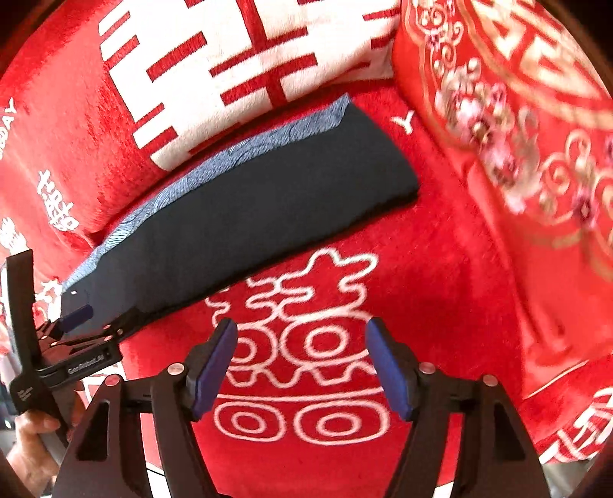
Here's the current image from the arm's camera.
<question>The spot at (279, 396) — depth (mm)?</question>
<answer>190</answer>
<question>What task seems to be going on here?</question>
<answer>Folding a garment on a bed</answer>
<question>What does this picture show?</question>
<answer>A folded black garment with a grey-blue edge lies on red bedding decorated with white and floral patterns, with gripper jaws in the foreground and another gripper held by a hand at the left.</answer>
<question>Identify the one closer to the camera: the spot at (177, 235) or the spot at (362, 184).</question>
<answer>spot at (362, 184)</answer>
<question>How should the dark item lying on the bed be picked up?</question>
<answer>Pinch the fabric gently and lift</answer>
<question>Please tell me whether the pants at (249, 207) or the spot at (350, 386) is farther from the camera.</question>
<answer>pants at (249, 207)</answer>
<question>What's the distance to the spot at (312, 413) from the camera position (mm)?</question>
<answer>177</answer>
